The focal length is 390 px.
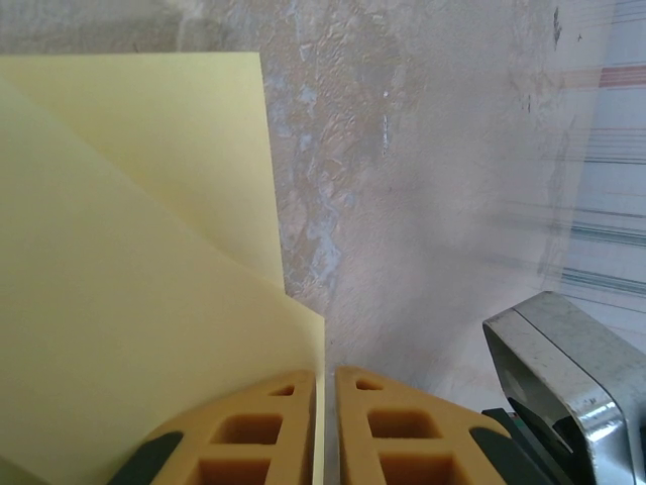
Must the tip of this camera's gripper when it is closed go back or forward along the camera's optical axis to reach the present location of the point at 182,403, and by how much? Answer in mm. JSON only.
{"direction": "back", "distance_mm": 23}

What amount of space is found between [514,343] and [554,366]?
1.3cm

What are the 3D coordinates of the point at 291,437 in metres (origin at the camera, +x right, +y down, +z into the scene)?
(-0.004, 0.031, 0.062)

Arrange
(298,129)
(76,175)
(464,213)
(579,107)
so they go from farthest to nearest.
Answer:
(579,107) → (464,213) → (298,129) → (76,175)

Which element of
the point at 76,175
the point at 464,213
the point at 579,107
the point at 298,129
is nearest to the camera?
the point at 76,175

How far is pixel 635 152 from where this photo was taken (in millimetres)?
538

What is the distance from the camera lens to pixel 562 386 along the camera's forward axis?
0.095m

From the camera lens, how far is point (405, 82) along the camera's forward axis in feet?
0.412

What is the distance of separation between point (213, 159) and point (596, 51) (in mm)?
540

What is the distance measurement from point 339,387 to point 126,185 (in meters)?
0.055

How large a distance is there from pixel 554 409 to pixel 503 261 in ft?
0.599

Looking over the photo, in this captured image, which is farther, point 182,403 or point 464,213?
point 464,213

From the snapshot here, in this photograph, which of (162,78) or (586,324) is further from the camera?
(586,324)

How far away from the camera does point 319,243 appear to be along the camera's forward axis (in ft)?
0.346

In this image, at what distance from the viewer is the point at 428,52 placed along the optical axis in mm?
134

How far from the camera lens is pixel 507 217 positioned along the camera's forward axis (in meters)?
0.260

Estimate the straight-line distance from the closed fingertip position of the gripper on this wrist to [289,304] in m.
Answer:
0.020

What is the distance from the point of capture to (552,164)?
356 mm

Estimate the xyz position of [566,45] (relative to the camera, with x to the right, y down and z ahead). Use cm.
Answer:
(20.0, -15.6, 31.3)

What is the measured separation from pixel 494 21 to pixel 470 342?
17.6cm

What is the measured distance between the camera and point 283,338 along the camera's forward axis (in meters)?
0.091

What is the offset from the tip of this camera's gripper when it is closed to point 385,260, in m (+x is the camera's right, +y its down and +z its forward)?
(0.022, -0.027, 0.042)

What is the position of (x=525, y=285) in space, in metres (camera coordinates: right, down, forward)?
(0.189, 0.042, 0.358)

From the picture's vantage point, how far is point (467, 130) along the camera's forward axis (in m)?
0.176

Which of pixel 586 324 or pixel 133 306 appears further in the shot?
pixel 586 324

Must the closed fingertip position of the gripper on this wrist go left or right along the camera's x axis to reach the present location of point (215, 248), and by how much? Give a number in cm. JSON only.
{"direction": "left", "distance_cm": 2.1}
